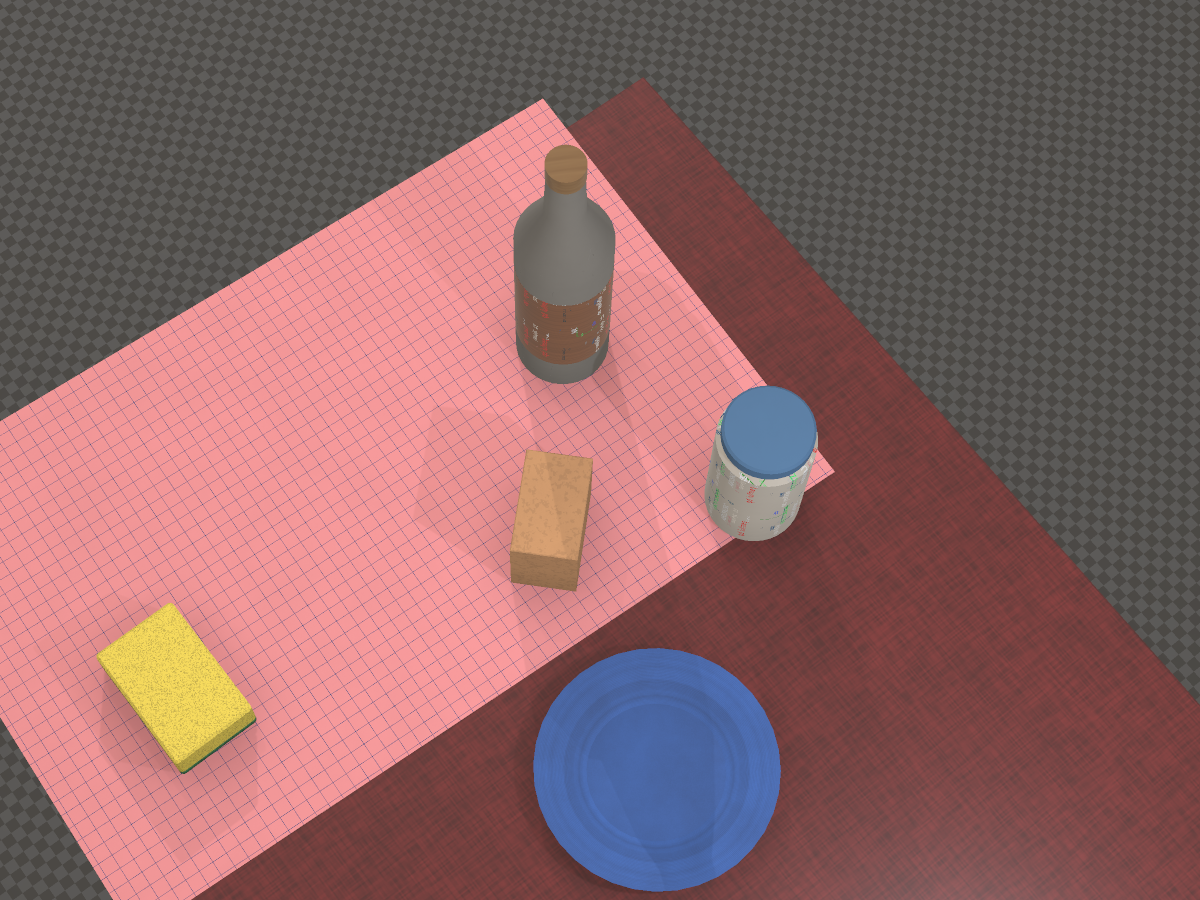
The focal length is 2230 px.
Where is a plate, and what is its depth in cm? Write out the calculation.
Pixel: (657, 769)
Endpoints: (570, 683), (743, 856)
Size in the image = √((743 - 570)² + (856 - 683)²) = 245 px
True size ≈ 18.5 cm
Depth = focal length · true size / size in the image = 2230 · 18.5 / 245 = 168.4 cm
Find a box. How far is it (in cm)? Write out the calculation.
Pixel: (551, 520)
Endpoints: (540, 586), (560, 454)
Size in the image = √((560 - 540)² + (586 - 454)²) = 134 px
True size ≈ 10.8 cm
Depth = focal length · true size / size in the image = 2230 · 10.8 / 134 = 179.7 cm
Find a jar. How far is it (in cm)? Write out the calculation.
Pixel: (760, 463)
Endpoints: (712, 451), (808, 475)
Size in the image = √((808 - 712)² + (475 - 451)²) = 99 px
True size ≈ 7.3 cm
Depth = focal length · true size / size in the image = 2230 · 7.3 / 99 = 164.4 cm
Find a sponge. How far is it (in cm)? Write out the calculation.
Pixel: (177, 688)
Endpoints: (133, 628), (220, 746)
Size in the image = √((220 - 133)² + (746 - 628)²) = 147 px
True size ≈ 11.2 cm
Depth = focal length · true size / size in the image = 2230 · 11.2 / 147 = 169.9 cm
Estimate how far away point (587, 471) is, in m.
1.705
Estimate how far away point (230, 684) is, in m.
1.680
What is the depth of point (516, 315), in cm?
175.9
